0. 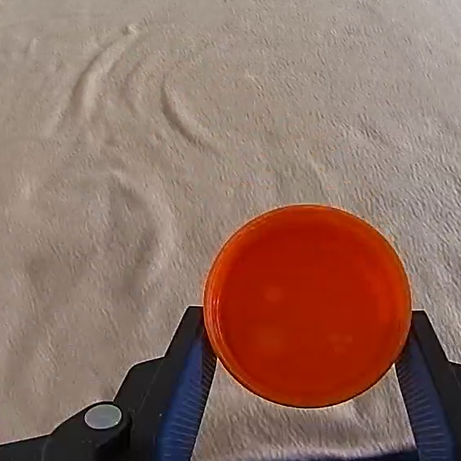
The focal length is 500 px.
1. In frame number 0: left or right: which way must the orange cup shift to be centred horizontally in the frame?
left
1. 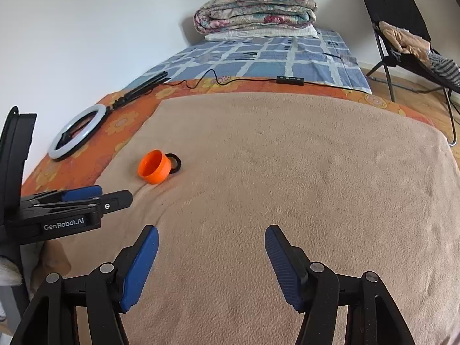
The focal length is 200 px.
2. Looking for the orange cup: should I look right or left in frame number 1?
left
